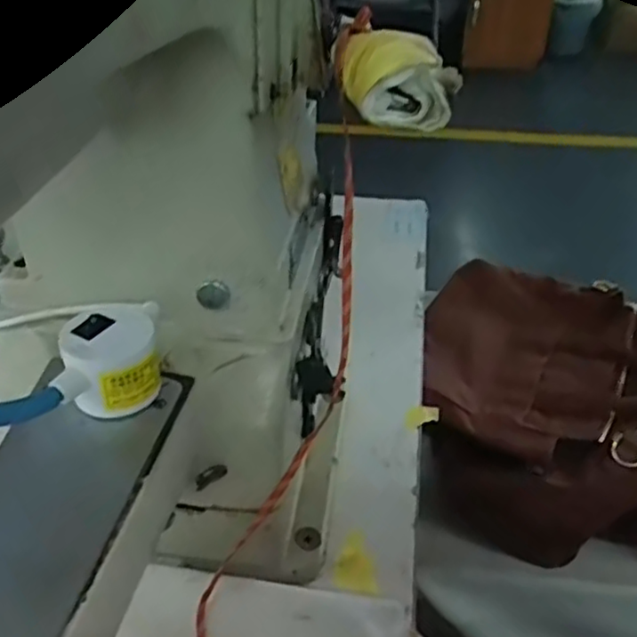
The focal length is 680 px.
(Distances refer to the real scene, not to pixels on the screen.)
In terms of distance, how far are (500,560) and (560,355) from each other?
0.780ft

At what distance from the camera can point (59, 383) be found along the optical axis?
260 millimetres

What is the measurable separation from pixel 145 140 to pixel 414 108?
0.334 ft

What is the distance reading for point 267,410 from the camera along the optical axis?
0.318 meters

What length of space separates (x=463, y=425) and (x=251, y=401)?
37.7 centimetres

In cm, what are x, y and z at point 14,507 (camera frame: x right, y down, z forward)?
(-10.6, 6.6, 23.6)

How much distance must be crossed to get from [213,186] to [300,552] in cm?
22.6

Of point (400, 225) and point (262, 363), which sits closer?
point (262, 363)

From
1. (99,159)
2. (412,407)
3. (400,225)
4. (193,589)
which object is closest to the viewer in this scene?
(99,159)

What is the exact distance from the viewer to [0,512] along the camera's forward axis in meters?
0.234

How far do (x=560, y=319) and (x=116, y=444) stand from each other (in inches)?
24.75

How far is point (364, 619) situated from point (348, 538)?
0.067 metres

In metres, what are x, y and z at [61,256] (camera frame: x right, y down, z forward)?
(-0.113, -0.027, 0.299)

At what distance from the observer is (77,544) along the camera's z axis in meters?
0.228

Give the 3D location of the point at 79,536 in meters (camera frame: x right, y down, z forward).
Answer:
(-0.081, 0.074, 0.230)

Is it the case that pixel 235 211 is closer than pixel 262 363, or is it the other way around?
pixel 235 211

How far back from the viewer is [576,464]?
23.17 inches

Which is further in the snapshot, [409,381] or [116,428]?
[409,381]

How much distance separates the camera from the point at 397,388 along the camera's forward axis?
0.518m

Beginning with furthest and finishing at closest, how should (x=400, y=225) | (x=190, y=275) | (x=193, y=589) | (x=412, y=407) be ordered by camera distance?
(x=400, y=225), (x=412, y=407), (x=193, y=589), (x=190, y=275)

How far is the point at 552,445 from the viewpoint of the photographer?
0.614 metres

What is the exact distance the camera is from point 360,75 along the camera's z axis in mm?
249

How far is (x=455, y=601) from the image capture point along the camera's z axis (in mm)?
645
